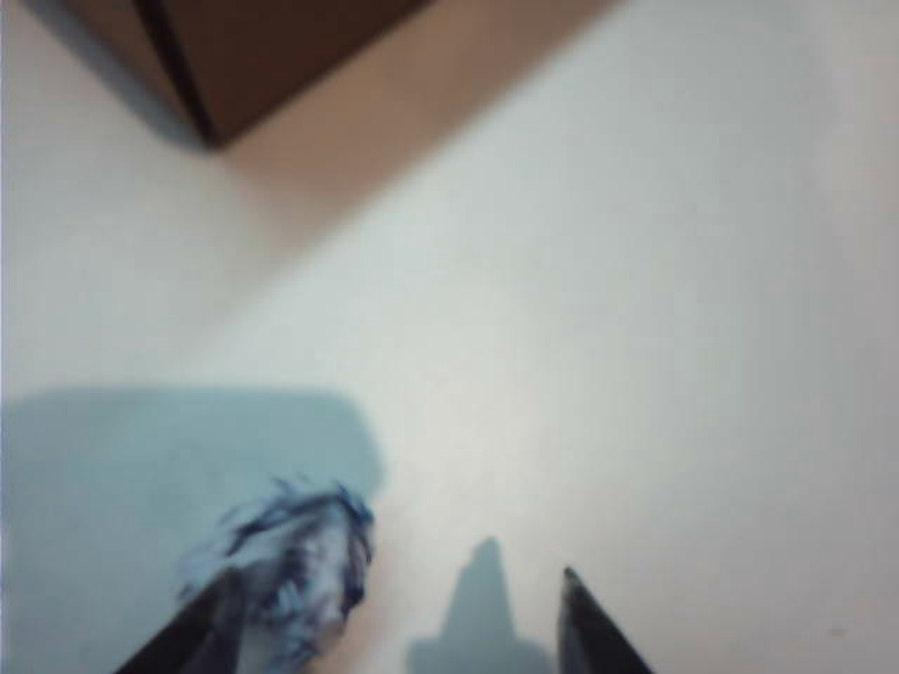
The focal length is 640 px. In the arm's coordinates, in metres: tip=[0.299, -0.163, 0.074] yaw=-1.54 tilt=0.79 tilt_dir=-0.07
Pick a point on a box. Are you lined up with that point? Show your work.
Box: at (222, 59)
Going straight down, the gripper lands at: (396, 571)
Gap right in the image: about -0.039 m
Gap up in the image: about 0.096 m
Image right, in the arm's axes = (cos(yaw), sin(yaw)) = (cos(-1.54), sin(-1.54)) = (0.031, -1.000)
Image up, in the arm's axes = (-sin(yaw), cos(yaw)) = (1.000, 0.031)
Move = gap right * image right + gap up * image up = -0.039 * (0.031, -1.000) + 0.096 * (1.000, 0.031) = (0.095, 0.042) m
New position = tip + move = (0.299, -0.163) + (0.095, 0.042) = (0.394, -0.121) m
Distance to move = sqrt(0.095^2 + 0.042^2) = 0.104 m
Lined up (within 0.02 m)? 0.104 >= 0.02, so no
